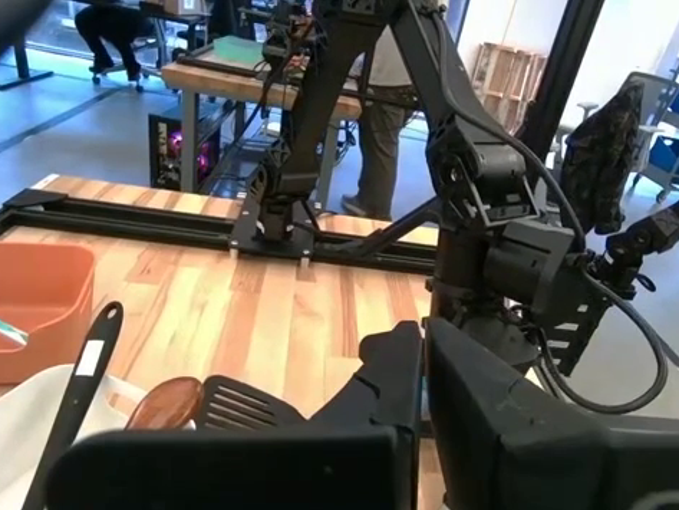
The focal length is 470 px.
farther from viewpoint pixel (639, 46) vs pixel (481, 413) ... pixel (639, 46)
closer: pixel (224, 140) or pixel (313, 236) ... pixel (313, 236)
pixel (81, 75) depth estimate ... 4.36 m
